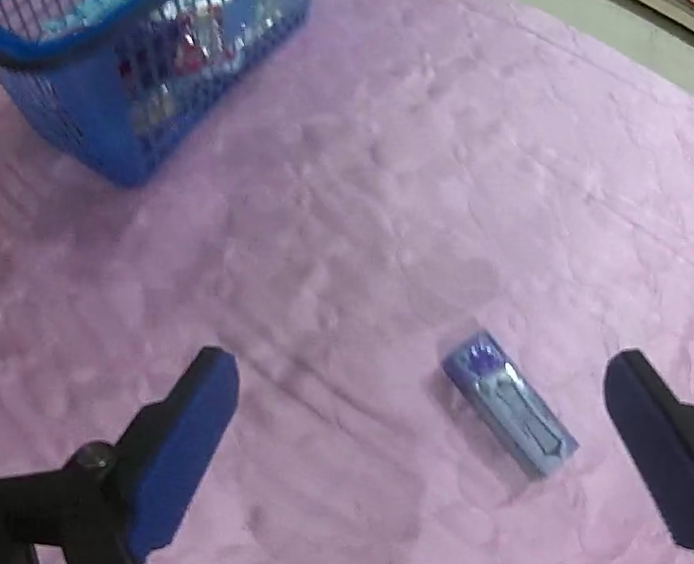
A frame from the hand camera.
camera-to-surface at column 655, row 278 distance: 27.3 cm
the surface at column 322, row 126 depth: 31.1 cm
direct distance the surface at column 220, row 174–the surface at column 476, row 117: 18.0 cm
